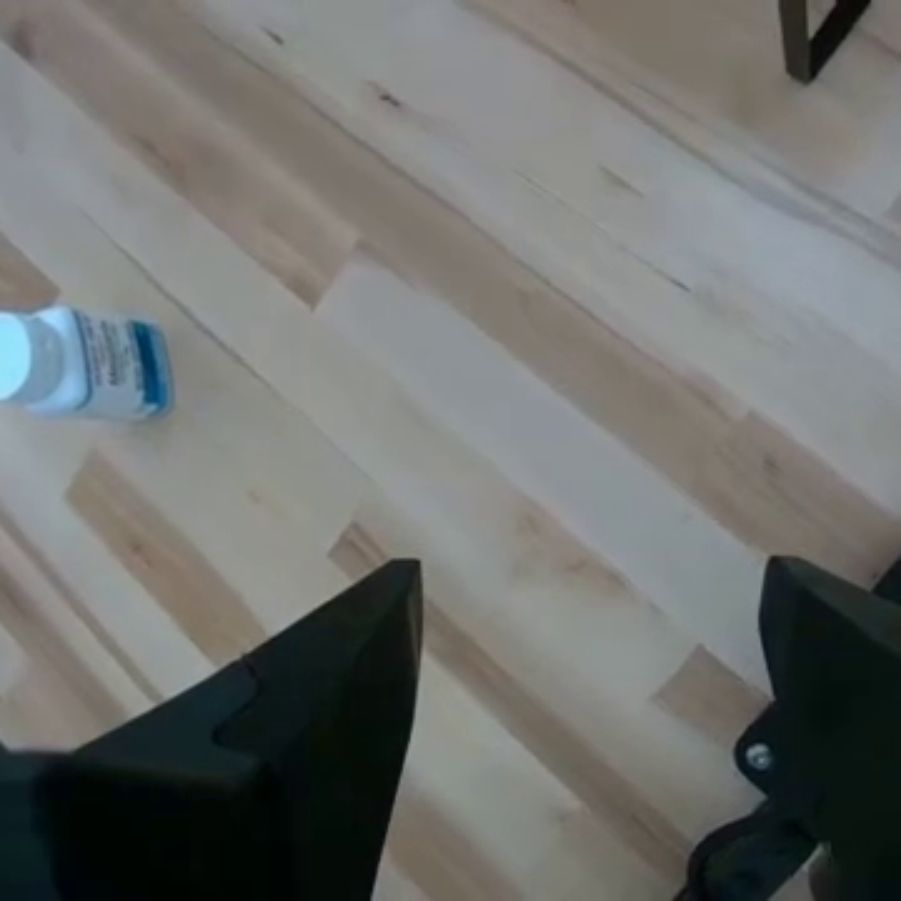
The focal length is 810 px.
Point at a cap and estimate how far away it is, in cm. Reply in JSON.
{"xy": [13, 351], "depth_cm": 35.1}
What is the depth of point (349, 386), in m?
0.388
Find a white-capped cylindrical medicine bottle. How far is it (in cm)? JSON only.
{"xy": [63, 361], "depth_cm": 36.4}
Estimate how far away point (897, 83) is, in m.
0.307
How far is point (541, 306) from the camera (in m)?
0.355
